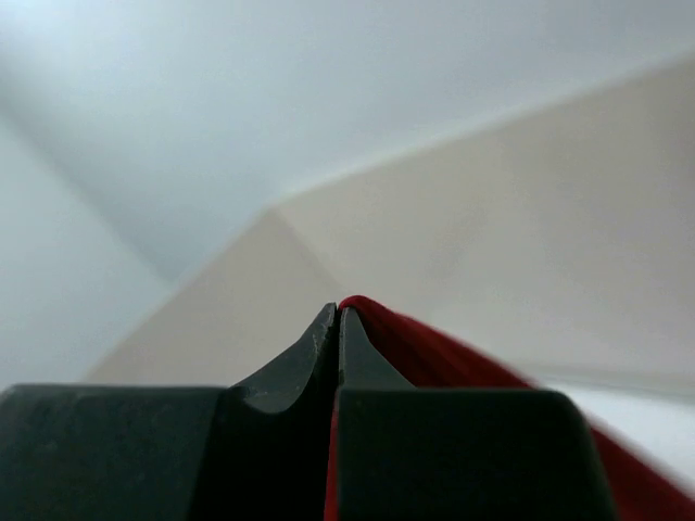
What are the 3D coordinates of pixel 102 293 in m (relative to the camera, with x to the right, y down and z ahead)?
(-0.979, 0.139, 1.624)

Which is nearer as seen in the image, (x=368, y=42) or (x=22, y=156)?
(x=368, y=42)

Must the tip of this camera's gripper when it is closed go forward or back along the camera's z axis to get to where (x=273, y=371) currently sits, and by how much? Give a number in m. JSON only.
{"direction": "back", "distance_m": 0.060}

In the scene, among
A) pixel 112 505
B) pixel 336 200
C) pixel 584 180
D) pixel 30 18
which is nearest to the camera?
pixel 112 505

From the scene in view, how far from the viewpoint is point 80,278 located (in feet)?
5.183

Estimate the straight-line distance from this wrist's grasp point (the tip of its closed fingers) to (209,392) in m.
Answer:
0.115

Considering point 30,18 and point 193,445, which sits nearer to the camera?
point 193,445

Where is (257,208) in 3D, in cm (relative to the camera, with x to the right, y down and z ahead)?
(-24.7, -12.0, 106.0)

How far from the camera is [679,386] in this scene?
68.7 cm

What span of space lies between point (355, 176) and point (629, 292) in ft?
1.523

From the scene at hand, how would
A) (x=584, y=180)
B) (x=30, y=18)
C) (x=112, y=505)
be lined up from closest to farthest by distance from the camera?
(x=112, y=505)
(x=584, y=180)
(x=30, y=18)

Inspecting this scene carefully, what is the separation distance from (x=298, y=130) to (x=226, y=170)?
0.975ft

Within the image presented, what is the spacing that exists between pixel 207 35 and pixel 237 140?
21.9 centimetres

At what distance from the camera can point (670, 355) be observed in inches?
25.75

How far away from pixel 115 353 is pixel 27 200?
3.567 ft

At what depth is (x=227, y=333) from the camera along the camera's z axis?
0.913 metres

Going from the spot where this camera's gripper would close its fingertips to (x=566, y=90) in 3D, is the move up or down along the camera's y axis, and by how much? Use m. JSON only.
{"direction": "up", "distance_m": 0.207}

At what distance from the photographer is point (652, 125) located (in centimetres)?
44.9

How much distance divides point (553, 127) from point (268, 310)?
2.312 feet

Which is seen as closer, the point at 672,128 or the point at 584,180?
the point at 672,128

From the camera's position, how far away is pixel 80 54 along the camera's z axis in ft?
3.305

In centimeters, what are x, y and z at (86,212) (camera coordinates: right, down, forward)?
(-102.8, -17.2, 160.2)

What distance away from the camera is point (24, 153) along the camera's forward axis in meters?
1.481

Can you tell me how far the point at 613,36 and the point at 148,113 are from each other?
3.216 ft

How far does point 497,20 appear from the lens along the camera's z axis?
19.98 inches

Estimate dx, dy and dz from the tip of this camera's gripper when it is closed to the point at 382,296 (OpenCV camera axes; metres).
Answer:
(0.065, 0.072, 0.834)

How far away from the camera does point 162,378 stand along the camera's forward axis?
2.682ft
